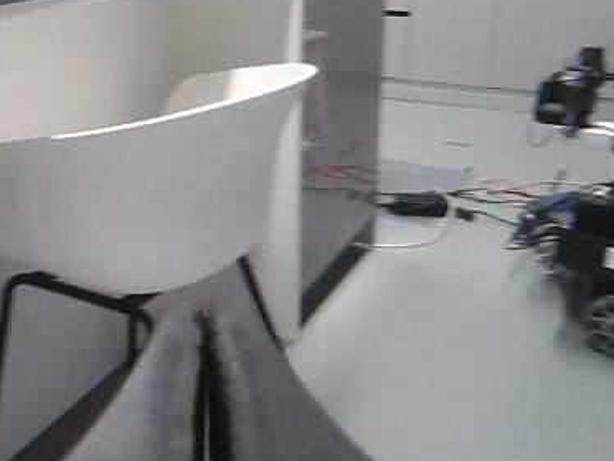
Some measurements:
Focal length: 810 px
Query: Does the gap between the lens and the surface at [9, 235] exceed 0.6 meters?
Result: Yes.
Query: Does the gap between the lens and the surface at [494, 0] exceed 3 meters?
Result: Yes.
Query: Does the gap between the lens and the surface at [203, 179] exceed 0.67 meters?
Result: Yes.
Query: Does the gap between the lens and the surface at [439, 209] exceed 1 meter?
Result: Yes.
